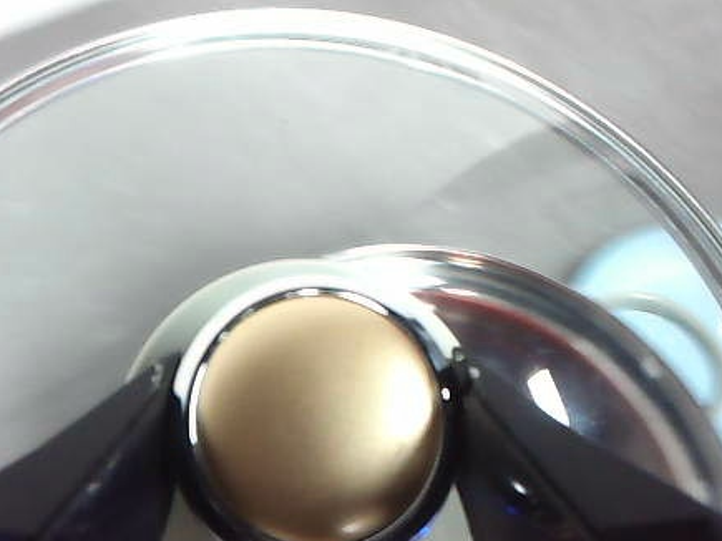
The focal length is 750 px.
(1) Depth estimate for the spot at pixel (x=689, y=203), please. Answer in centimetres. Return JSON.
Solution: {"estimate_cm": 18.2}
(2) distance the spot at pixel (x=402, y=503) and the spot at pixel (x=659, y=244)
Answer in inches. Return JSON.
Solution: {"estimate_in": 16.8}
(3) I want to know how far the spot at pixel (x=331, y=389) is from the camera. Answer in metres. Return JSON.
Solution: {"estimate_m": 0.109}
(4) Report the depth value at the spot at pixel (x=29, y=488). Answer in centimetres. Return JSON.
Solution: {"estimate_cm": 8.5}
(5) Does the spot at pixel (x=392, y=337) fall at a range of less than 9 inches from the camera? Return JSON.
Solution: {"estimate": true}
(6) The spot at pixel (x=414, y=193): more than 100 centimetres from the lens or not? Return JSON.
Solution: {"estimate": false}
